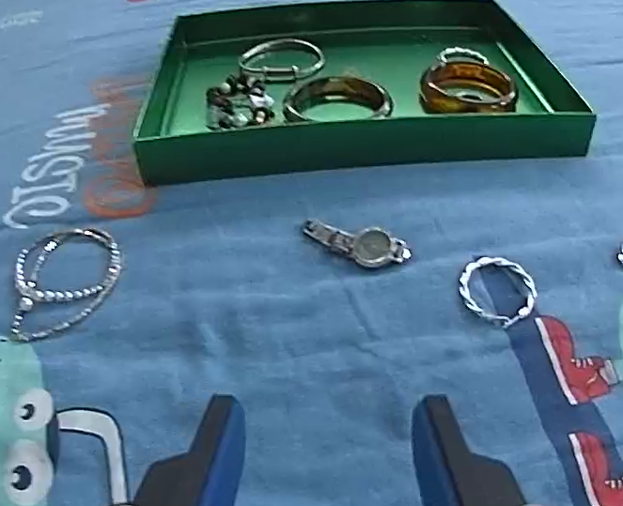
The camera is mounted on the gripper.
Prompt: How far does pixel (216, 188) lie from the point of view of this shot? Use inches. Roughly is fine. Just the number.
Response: 14

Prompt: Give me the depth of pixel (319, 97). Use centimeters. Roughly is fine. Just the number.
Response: 42

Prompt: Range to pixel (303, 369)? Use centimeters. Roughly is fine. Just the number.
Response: 26

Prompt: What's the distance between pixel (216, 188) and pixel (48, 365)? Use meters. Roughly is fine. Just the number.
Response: 0.15

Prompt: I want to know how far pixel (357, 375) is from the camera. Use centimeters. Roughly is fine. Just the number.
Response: 26

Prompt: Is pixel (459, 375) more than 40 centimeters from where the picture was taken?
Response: No.

